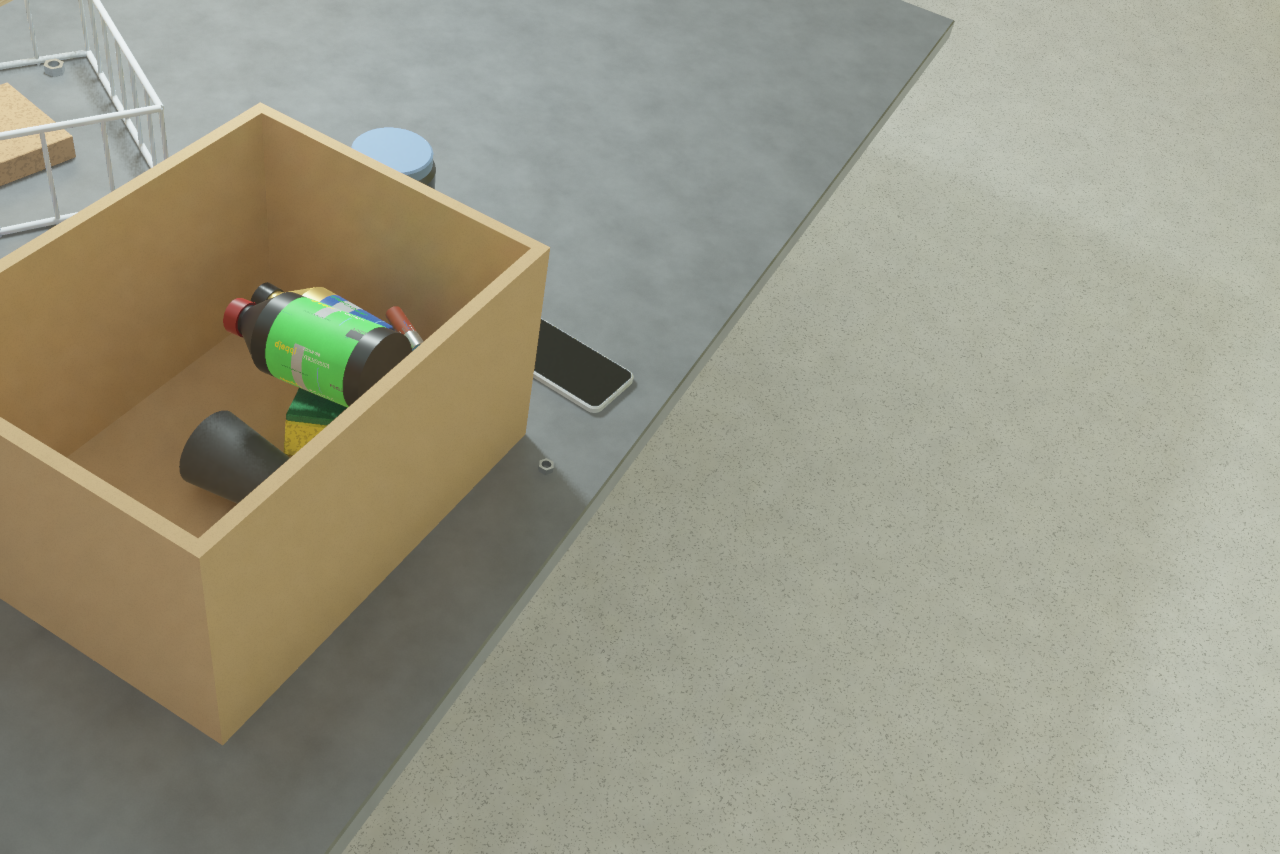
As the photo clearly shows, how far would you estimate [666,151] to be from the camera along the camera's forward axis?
1616 mm

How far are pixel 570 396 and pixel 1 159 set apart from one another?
63.0cm

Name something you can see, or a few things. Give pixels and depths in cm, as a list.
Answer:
- battery [403, 326]: 112.8 cm
- phone [577, 370]: 132.2 cm

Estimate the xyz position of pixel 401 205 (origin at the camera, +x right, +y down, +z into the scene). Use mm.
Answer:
(-201, -186, 1154)

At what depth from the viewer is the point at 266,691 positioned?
40.40 inches

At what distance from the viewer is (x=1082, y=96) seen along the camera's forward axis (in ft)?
10.301

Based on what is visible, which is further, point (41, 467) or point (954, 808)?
point (954, 808)

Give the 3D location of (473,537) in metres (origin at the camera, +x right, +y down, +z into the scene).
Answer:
(-0.142, 0.094, 1.172)

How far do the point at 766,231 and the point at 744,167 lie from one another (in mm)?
120

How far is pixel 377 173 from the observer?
1.146 metres

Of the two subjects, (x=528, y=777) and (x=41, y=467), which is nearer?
(x=41, y=467)

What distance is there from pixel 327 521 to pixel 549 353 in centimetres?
40.1

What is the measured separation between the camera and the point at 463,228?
1.132 meters

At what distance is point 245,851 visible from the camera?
3.117 feet

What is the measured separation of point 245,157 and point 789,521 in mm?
1139

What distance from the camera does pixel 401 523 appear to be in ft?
3.624

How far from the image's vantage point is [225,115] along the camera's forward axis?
60.41 inches

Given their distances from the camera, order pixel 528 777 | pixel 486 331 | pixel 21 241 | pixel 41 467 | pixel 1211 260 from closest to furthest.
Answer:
pixel 41 467, pixel 486 331, pixel 21 241, pixel 528 777, pixel 1211 260
